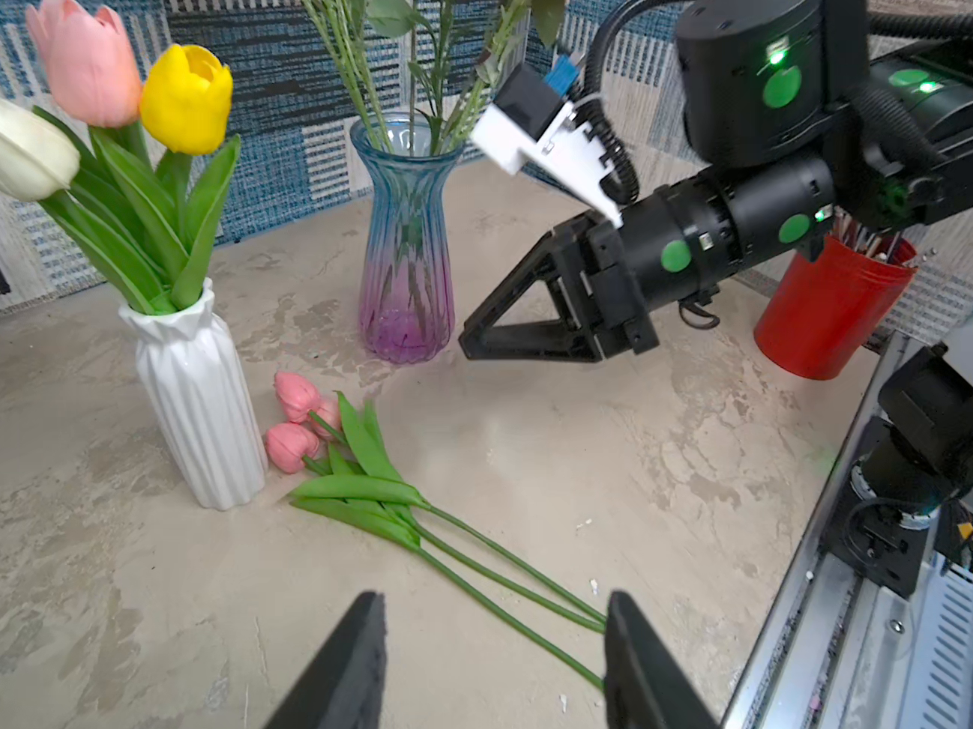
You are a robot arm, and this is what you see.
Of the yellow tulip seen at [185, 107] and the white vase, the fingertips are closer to the yellow tulip.
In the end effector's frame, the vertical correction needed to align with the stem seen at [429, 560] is 23.6 centimetres down.
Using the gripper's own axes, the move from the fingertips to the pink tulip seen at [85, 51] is 16.9 centimetres left, 9.1 centimetres up and 16.9 centimetres forward.
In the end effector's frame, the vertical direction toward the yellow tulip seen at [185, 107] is up.
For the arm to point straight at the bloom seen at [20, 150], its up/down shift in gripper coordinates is 5.8 centimetres up.
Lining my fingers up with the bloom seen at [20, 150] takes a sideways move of 18.9 centimetres left.
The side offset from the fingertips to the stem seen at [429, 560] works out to 5.4 centimetres left.
